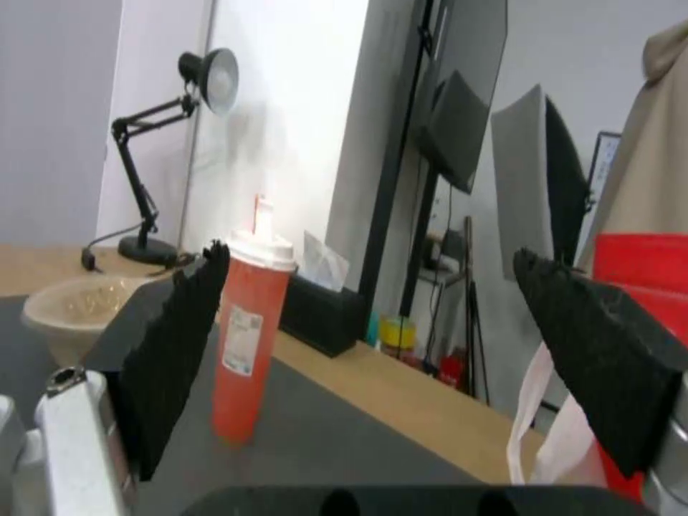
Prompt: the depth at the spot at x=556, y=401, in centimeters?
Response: About 262.6 cm

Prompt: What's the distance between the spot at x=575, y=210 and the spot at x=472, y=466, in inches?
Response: About 58.0 in

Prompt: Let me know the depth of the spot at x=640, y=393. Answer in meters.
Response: About 0.076 m

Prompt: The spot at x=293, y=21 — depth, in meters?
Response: About 0.961 m

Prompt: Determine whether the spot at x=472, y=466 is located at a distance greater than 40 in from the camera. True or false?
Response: False

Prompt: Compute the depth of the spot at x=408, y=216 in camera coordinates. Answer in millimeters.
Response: About 1387 mm

